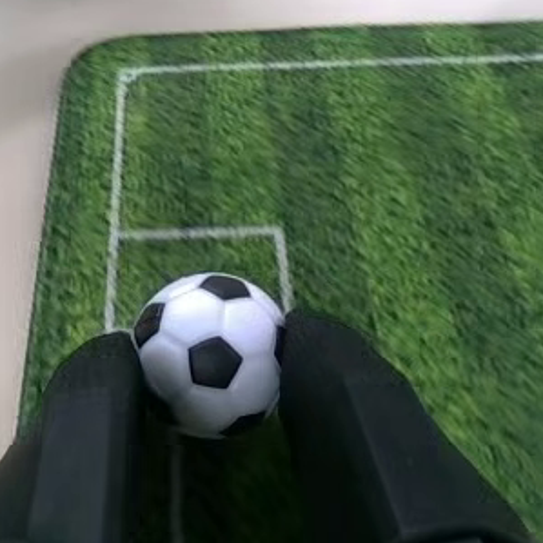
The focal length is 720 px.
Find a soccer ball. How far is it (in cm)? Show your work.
Pixel: (209, 335)
Edges: (207, 273), (207, 436)
Size in pixels = 436 - 273 = 163 px
Physical size ~ 2.1 cm
Depth = focal length * physical size / size in pixels = 720 * 2.1 / 163 = 9.3 cm
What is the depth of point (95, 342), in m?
0.090
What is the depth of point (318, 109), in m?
0.152
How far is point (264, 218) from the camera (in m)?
0.135
